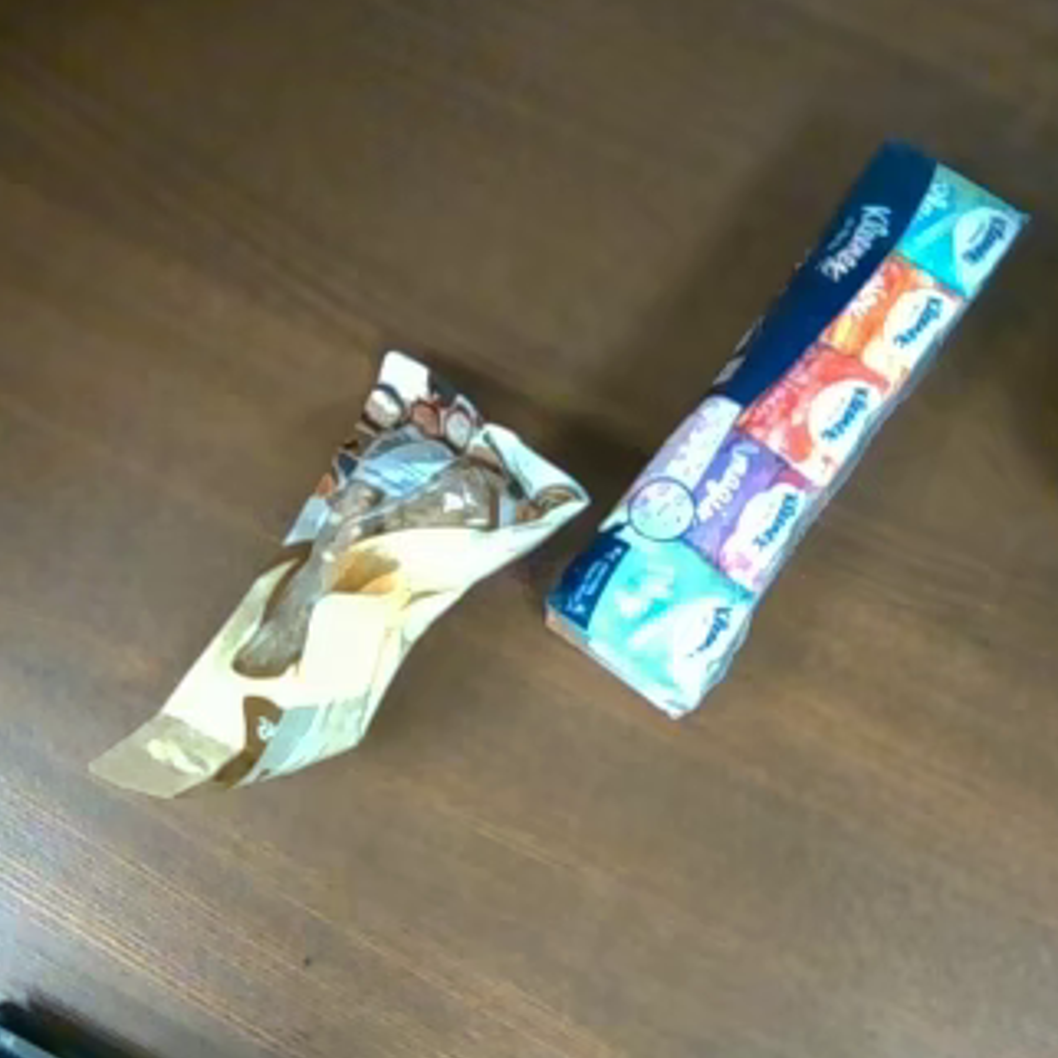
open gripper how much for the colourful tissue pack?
6.5 cm
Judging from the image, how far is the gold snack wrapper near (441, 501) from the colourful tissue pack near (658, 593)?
9.5 cm
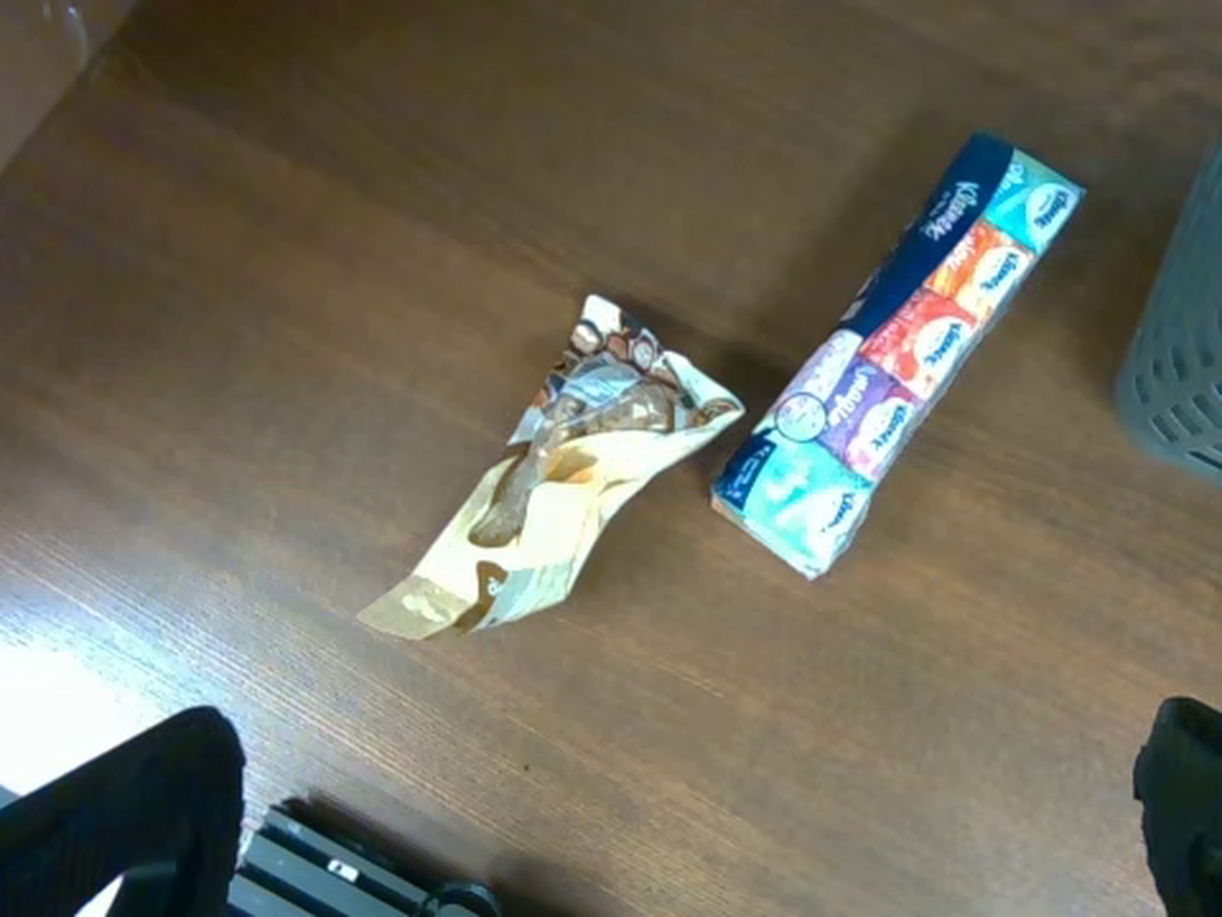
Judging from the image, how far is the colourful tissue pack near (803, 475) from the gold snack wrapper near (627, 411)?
9.7 cm
